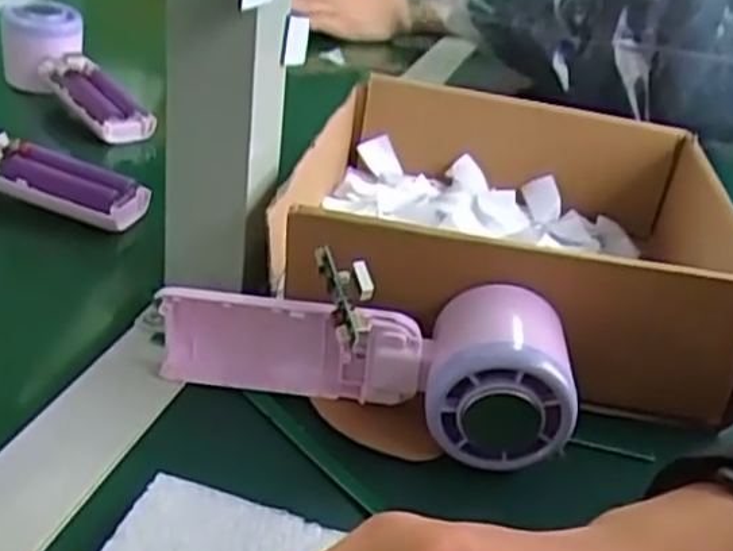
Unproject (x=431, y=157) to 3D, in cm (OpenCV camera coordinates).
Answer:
(4.6, -8.3, 61.7)

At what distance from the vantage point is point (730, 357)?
36.5 cm

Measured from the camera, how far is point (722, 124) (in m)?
0.669

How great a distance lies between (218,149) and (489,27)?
1.442ft

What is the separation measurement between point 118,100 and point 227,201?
25.9 cm

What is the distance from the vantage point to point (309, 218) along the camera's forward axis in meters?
0.354

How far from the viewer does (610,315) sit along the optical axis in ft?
1.194

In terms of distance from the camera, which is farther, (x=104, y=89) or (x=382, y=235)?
(x=104, y=89)

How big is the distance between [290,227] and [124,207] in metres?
0.166

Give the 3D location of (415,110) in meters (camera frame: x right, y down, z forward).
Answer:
(0.031, -0.105, 0.559)

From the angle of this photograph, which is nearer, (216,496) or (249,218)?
(216,496)

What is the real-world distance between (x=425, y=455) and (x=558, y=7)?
0.478 meters

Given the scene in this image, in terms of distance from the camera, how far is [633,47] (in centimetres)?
70.6

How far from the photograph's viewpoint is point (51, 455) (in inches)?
12.84

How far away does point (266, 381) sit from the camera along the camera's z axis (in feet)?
1.186

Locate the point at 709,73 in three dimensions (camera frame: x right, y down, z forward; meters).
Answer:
(0.249, -0.146, 0.636)

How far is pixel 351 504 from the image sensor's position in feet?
1.031

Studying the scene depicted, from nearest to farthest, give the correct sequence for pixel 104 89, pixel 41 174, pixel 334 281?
1. pixel 334 281
2. pixel 41 174
3. pixel 104 89

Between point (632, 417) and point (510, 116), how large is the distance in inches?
8.64

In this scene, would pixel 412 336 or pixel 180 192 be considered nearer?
pixel 412 336

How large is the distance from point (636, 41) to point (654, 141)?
0.205 m

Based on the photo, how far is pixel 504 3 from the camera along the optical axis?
70.8 cm

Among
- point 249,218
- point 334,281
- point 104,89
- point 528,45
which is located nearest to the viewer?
point 334,281
